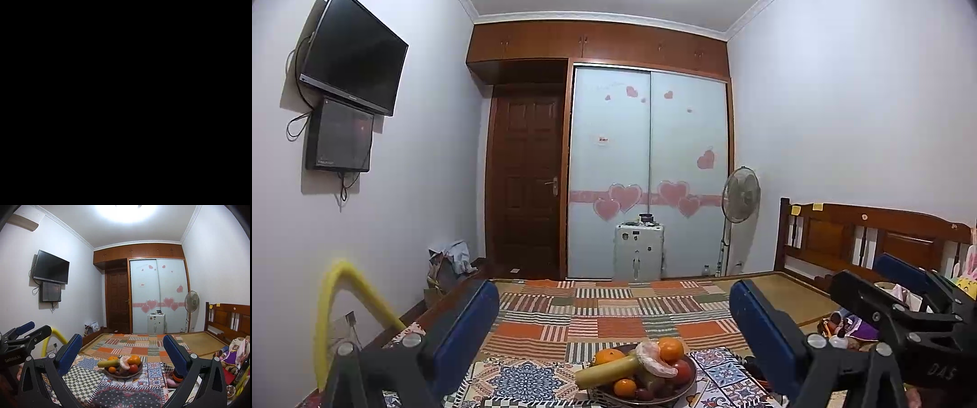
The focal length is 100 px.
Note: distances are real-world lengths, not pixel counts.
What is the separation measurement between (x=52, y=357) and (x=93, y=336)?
4.522 feet

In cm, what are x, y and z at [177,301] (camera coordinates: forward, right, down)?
(205.3, 134.4, -17.5)

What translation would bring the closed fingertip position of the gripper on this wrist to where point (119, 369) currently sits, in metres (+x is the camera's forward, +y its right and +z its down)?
(0.257, -0.011, 0.247)

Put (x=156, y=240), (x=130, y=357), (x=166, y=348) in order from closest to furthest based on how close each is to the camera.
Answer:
(x=166, y=348), (x=130, y=357), (x=156, y=240)

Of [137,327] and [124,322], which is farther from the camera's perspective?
[124,322]

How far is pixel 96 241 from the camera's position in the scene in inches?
81.97

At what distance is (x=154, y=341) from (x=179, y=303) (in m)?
1.399

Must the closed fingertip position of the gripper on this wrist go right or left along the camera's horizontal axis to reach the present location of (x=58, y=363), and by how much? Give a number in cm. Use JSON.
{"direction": "left", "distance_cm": 5.7}

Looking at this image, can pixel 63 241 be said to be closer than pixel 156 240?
Yes

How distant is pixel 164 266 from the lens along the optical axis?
2.082m

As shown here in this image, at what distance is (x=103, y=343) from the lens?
1.238 metres

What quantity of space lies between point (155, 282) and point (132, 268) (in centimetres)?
66.9

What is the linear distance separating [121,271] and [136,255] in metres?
0.894

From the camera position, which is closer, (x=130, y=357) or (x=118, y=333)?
(x=130, y=357)

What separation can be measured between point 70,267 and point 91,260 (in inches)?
39.33

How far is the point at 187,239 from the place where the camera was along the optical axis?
1422 millimetres

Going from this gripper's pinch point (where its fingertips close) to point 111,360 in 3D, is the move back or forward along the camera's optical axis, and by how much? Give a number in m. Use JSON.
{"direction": "forward", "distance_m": 0.288}

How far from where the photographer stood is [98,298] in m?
2.917

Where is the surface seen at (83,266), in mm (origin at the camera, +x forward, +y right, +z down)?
(2065, -949, -1030)

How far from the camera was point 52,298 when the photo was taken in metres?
1.171

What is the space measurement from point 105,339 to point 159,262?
213.8 cm

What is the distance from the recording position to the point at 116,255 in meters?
2.337

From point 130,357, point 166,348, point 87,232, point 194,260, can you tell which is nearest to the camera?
point 166,348

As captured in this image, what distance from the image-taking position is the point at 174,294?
6.792 ft

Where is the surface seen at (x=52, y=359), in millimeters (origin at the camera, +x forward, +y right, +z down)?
(60, -63, 46)

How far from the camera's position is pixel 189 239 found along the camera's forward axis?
1.321 meters

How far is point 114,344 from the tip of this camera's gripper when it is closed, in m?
1.158
